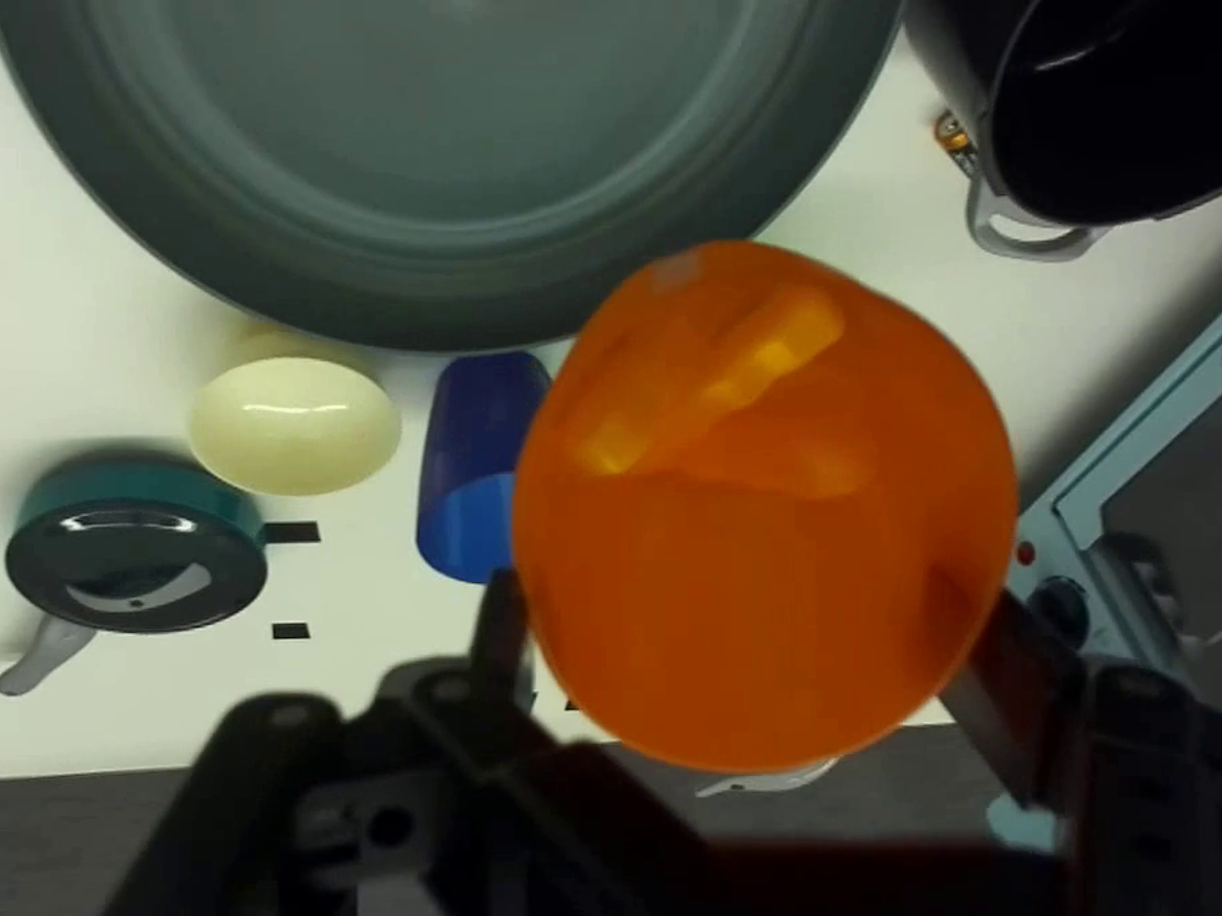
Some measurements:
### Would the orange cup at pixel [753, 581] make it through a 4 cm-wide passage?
No.

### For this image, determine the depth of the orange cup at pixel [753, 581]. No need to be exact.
Approximately 16 cm.

